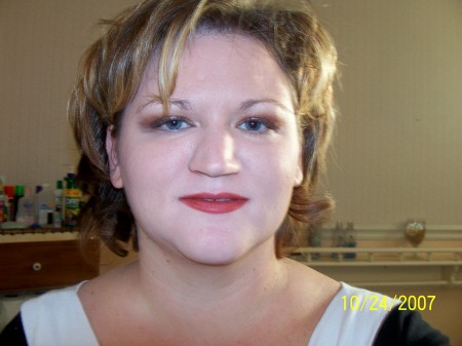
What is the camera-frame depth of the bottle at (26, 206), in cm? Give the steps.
Edge pixels: (25, 186), (25, 226)
Actual size parallel to the image plane: about 18.1 cm
Size in pixels = 226 - 186 = 40 px
Focal length: about 470 px
Distance = focal length * actual size / size in pixels = 470 * 18.1 / 40 = 212.7 cm
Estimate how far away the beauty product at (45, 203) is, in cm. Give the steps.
Edge pixels: (44, 184), (44, 226)
Actual size parallel to the image plane: about 19.2 cm
Size in pixels = 226 - 184 = 42 px
Distance = focal length * actual size / size in pixels = 470 * 19.2 / 42 = 214.9 cm
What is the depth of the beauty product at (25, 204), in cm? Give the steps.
Edge pixels: (29, 186), (25, 226)
Actual size parallel to the image plane: about 18.1 cm
Size in pixels = sqrt((29 - 25)^2 + (226 - 186)^2) = 40 px
Distance = focal length * actual size / size in pixels = 470 * 18.1 / 40 = 212.7 cm
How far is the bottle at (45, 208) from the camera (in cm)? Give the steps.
Edge pixels: (44, 184), (44, 226)
Actual size parallel to the image plane: about 19.1 cm
Size in pixels = 226 - 184 = 42 px
Distance = focal length * actual size / size in pixels = 470 * 19.1 / 42 = 213.7 cm
